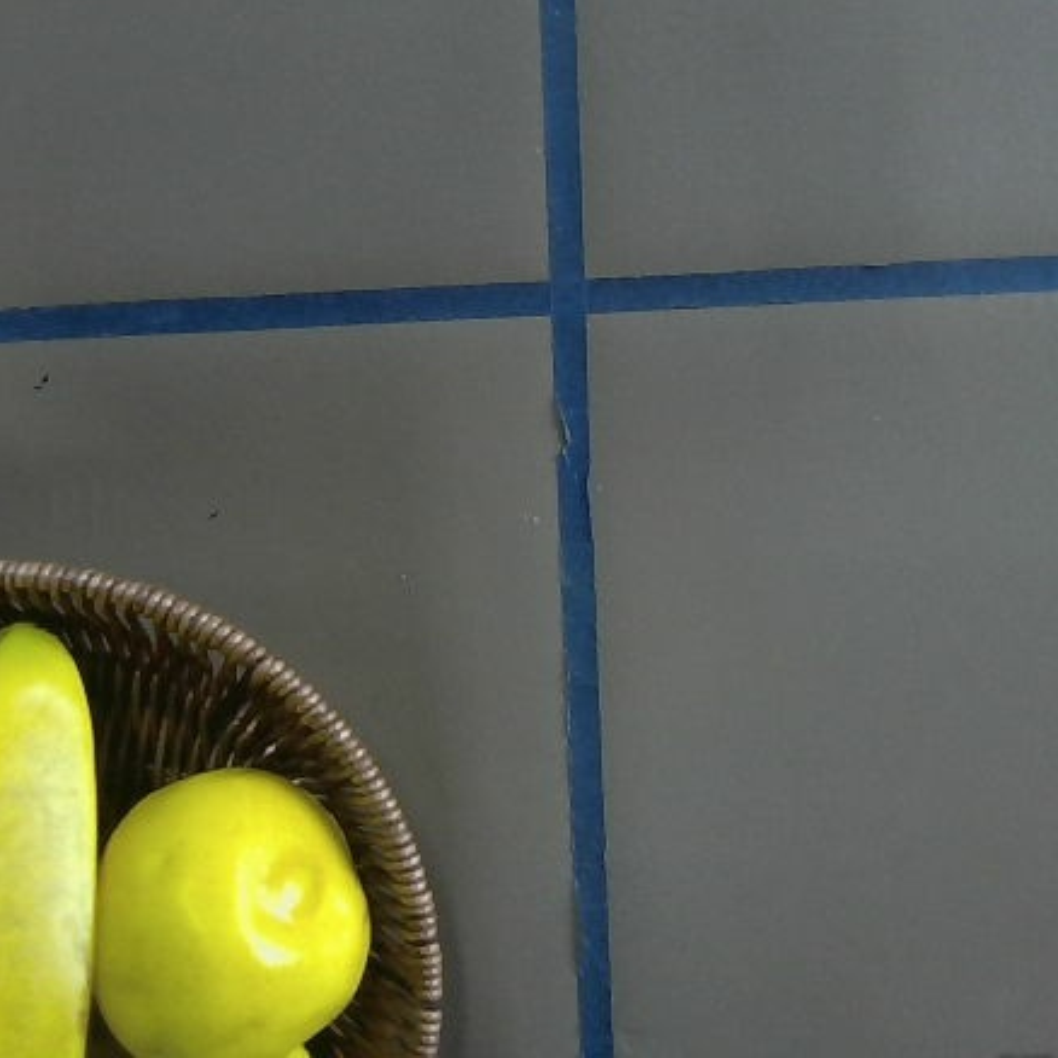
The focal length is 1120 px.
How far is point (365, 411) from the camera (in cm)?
33.4
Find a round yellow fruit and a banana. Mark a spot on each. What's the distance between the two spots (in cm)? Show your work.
Round yellow fruit: at (233, 914), depth: about 27.2 cm
Banana: at (1, 986), depth: about 25.8 cm
Difference in the image plane: about 5.2 cm
Depth difference = 27.2 - 25.8 = 1.4 cm
Straight-line distance = sqrt(difference in the image plane^2 + depth difference^2) = sqrt(5.2^2 + 1.4^2) = 5.4 cm
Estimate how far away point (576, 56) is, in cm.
32.3
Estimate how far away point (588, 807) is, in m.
0.342
